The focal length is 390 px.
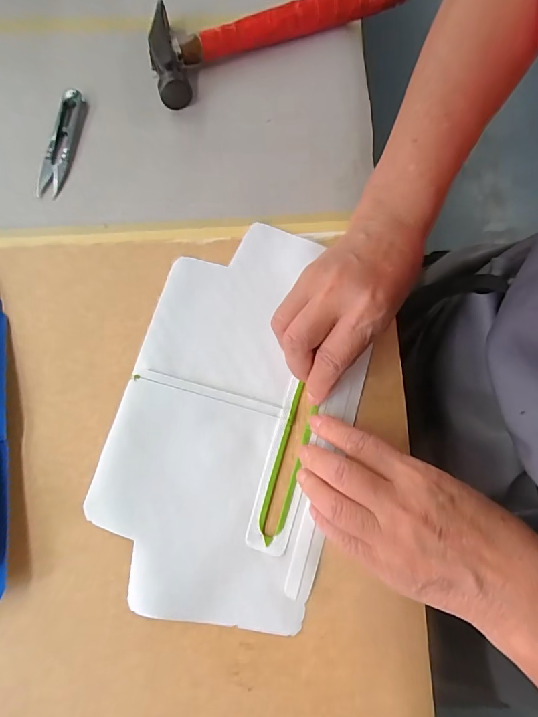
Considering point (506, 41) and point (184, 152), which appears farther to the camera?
point (184, 152)

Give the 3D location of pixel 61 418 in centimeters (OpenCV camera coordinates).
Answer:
(-16.0, 4.6, 30.1)

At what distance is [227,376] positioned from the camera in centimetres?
30.3

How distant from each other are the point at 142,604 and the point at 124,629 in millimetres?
22

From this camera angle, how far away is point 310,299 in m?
0.26

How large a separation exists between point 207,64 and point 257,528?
1.321 ft

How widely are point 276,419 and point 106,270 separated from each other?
0.19m

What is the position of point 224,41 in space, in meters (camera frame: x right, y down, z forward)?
(-0.039, -0.281, 0.346)

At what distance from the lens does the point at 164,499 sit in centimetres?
28.4

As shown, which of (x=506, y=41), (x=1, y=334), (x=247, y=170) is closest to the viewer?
(x=506, y=41)

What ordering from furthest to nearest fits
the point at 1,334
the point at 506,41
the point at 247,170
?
the point at 247,170 → the point at 1,334 → the point at 506,41

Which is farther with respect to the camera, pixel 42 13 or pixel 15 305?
pixel 42 13

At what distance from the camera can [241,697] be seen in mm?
257

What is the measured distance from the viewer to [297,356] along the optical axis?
26.2 centimetres

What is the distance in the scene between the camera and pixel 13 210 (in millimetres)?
340

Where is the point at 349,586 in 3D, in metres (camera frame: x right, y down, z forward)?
(0.056, 0.157, 0.270)

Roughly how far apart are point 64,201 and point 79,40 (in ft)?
0.56

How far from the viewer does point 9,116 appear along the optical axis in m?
0.36

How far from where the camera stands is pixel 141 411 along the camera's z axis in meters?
0.30

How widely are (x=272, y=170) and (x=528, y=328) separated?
251 mm

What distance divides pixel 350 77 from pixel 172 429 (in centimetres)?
34.9

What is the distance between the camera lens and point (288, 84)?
0.36 m

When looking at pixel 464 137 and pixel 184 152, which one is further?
pixel 184 152
